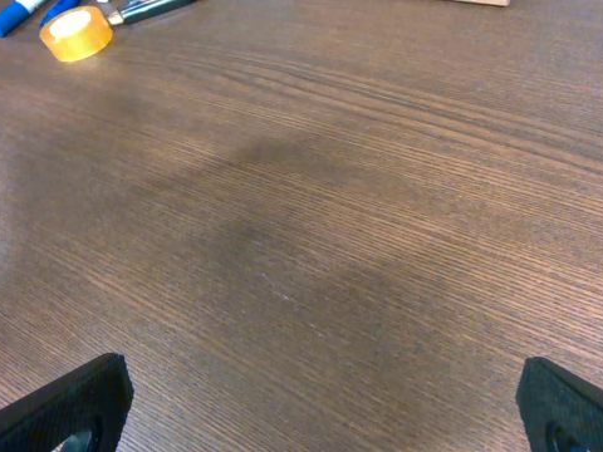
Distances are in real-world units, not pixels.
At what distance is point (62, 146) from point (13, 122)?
0.213 ft

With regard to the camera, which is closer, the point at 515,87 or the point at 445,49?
the point at 515,87

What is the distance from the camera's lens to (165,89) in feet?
1.067

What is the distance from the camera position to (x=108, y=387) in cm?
8.9

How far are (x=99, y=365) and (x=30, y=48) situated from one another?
429mm

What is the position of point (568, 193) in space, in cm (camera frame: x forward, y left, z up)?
(21.0, -14.4, 1.7)

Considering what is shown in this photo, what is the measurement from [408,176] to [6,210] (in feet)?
0.875

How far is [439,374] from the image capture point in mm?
176

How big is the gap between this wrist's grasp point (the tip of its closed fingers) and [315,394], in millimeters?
97

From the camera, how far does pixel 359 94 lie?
0.282m

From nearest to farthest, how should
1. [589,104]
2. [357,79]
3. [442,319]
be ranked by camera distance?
[442,319] → [589,104] → [357,79]

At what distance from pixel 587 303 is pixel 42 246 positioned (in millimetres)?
305

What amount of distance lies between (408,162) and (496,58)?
113 millimetres

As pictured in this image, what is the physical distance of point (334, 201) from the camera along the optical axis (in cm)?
23.7

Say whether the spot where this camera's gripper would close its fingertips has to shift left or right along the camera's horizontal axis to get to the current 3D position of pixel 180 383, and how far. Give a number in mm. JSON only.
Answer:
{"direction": "left", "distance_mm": 63}

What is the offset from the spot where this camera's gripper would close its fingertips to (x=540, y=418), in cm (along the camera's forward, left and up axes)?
(-1.2, -4.5, -0.6)

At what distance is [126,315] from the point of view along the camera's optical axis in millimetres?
224

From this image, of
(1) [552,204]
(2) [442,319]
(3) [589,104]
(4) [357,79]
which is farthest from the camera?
(4) [357,79]

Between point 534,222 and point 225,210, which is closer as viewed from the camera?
point 534,222

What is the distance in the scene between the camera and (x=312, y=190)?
24.5 cm

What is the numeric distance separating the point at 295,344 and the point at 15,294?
17.1 cm

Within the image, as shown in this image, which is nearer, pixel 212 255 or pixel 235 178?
pixel 212 255

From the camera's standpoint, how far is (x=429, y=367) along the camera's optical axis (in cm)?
17.9

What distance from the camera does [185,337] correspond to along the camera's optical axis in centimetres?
21.0

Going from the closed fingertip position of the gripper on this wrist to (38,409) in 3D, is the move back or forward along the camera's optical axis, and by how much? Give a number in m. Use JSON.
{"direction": "back", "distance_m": 0.026}

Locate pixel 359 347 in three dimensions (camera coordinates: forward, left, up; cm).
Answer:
(19.0, -2.8, -5.7)

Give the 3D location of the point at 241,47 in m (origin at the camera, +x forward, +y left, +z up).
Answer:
(0.339, 0.049, 0.148)
